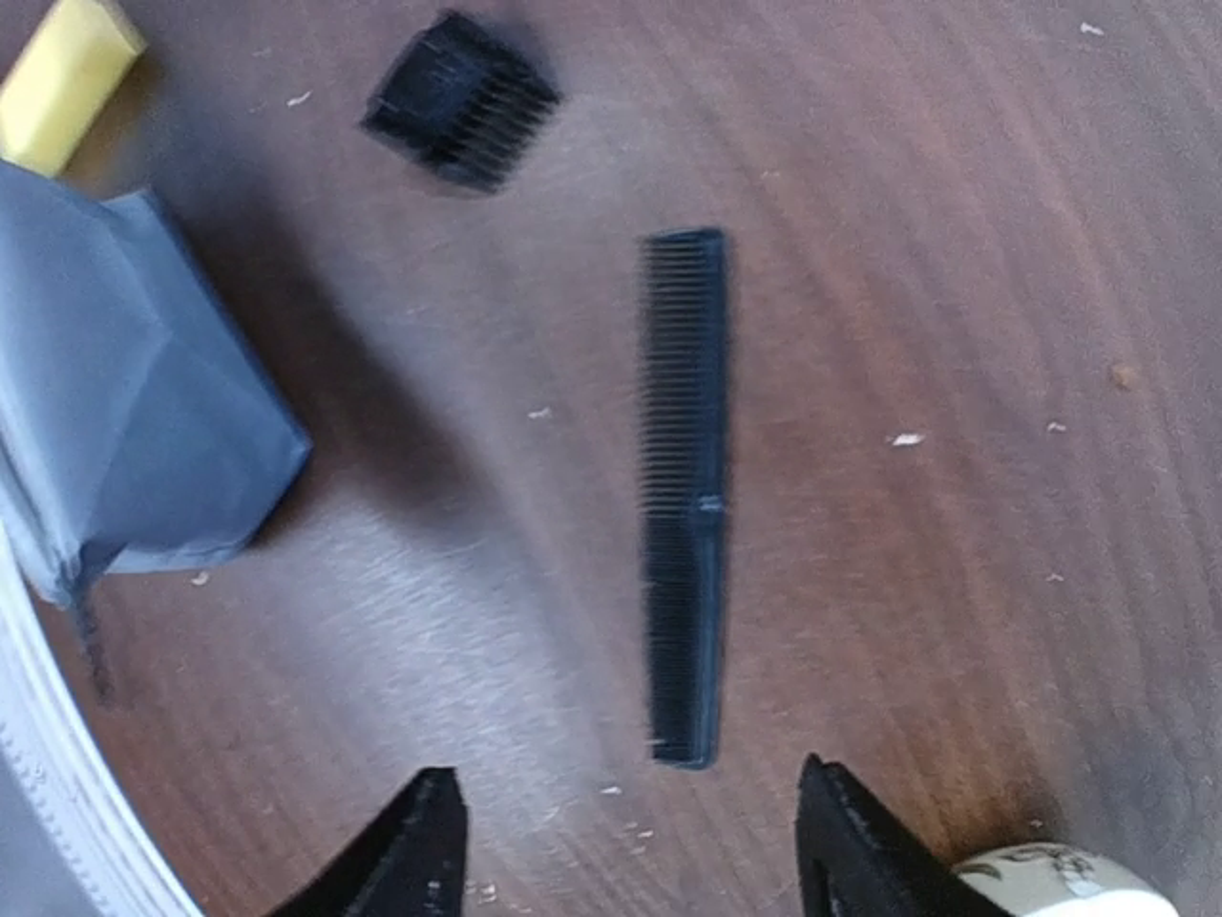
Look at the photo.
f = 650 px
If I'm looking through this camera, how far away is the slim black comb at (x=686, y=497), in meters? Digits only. 0.194
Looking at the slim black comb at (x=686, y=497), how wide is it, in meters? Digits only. 0.025
